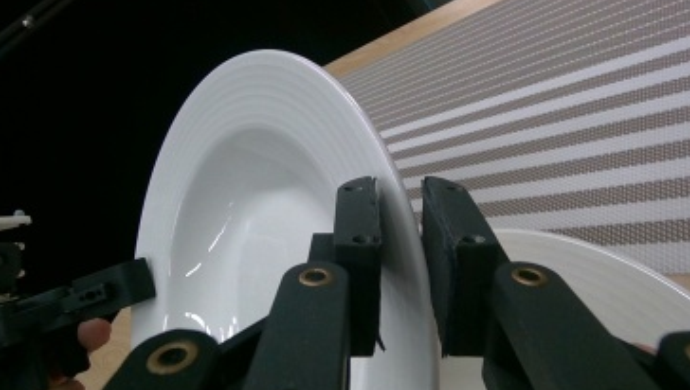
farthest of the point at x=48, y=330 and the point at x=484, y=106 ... the point at x=484, y=106
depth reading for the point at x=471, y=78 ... 0.345 meters
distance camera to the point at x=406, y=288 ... 0.091 meters
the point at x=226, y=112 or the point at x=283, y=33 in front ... the point at x=226, y=112
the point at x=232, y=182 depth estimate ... 0.205 meters
